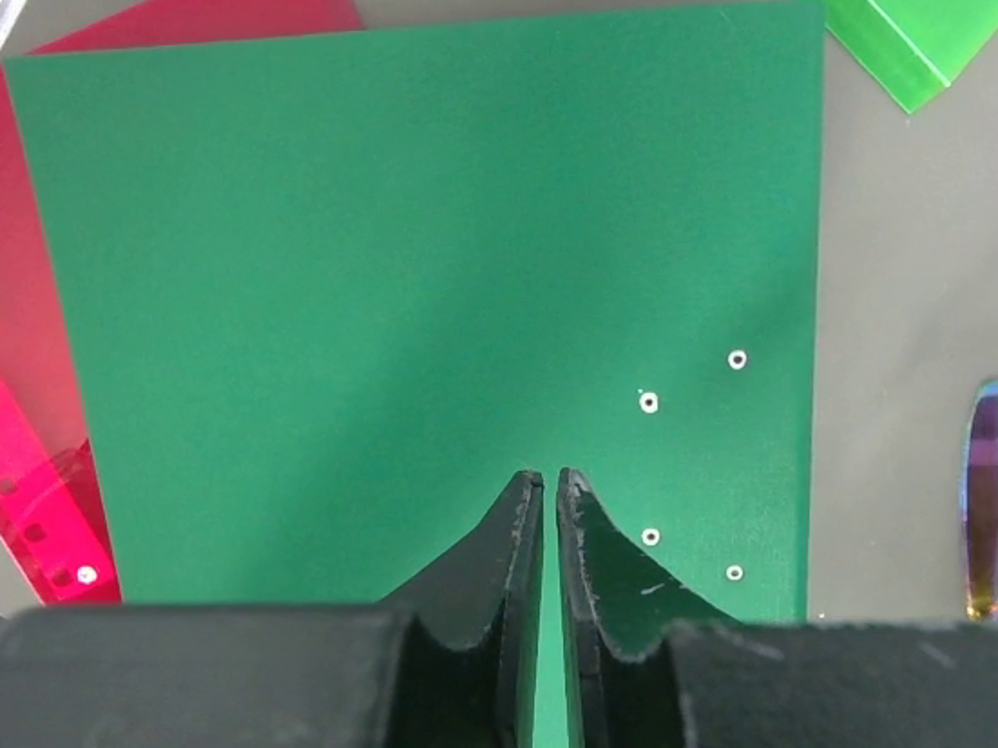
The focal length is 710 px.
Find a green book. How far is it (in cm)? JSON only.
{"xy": [379, 270], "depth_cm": 25.6}
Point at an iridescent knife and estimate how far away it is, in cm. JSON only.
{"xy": [982, 529], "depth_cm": 35.5}
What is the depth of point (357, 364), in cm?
26.5
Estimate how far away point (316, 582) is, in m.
0.290
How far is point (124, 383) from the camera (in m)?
0.274
